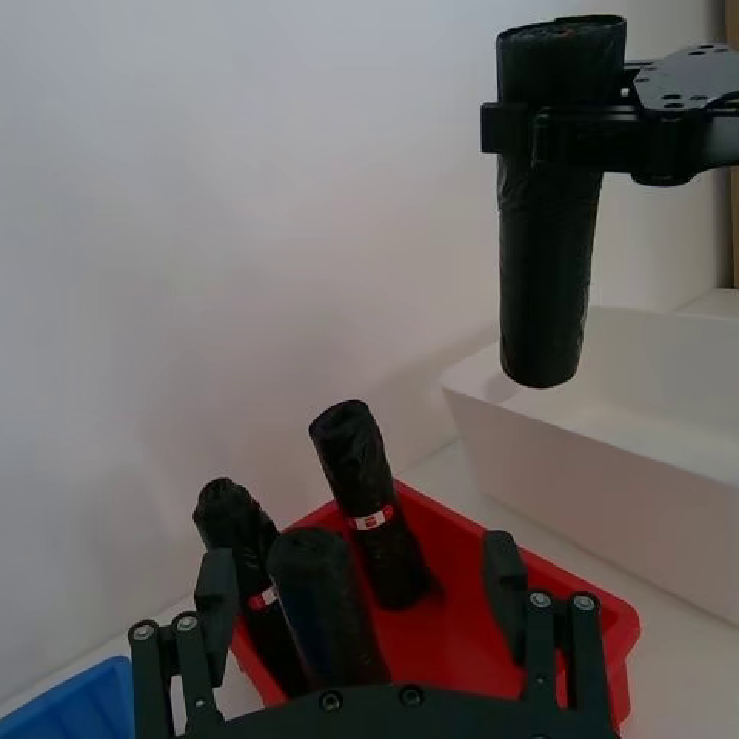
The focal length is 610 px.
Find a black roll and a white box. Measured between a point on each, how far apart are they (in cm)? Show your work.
Black roll: pixel (347, 438), depth ≈ 39.4 cm
White box: pixel (633, 458), depth ≈ 36.2 cm
Offset across the image ≈ 17.2 cm
Depth offset = 39.4 − 36.2 = 3.2 cm
Total distance = √(offset across the image² + depth offset²) = √(17.2² + 3.2²) = 17.5 cm
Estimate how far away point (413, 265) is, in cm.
60.0
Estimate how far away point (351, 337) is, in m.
0.582
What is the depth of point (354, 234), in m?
0.562
